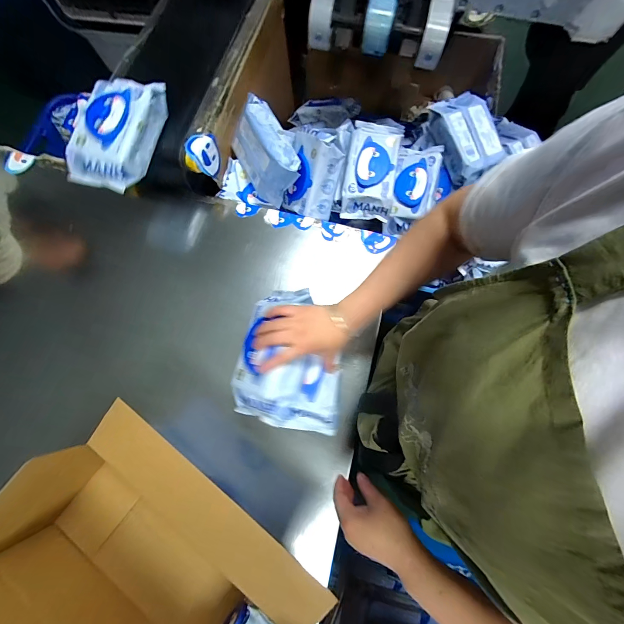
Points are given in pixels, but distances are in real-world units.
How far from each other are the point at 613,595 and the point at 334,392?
38.4 centimetres

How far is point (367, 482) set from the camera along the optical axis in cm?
43.0

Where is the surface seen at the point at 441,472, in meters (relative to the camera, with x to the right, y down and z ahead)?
(0.103, 0.127, 0.238)

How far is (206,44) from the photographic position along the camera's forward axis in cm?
96.1

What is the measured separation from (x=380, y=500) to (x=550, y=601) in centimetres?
25.4

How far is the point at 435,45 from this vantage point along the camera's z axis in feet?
1.919

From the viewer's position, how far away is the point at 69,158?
0.555m

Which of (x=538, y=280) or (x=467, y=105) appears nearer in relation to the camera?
(x=538, y=280)

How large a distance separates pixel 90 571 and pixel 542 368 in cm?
71.4

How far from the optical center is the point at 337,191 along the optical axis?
2.292 feet

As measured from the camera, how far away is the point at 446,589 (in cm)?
31.8

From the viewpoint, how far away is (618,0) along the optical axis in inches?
20.56

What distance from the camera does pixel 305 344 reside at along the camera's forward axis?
0.445 metres

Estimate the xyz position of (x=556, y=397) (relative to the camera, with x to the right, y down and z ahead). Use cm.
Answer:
(13.4, 4.7, 16.6)

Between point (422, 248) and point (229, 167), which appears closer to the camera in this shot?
point (422, 248)

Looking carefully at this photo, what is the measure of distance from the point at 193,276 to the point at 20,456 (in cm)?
91.9

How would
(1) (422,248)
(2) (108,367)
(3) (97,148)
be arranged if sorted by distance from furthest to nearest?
(2) (108,367) → (3) (97,148) → (1) (422,248)

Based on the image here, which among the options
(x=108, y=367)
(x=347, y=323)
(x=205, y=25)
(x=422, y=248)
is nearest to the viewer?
(x=422, y=248)

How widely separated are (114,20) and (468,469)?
217.0 cm

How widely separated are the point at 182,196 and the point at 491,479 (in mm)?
808

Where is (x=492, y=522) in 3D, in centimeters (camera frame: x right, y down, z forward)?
(11.3, 13.1, 18.9)

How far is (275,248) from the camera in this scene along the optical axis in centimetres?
65.3

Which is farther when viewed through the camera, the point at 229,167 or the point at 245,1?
the point at 245,1
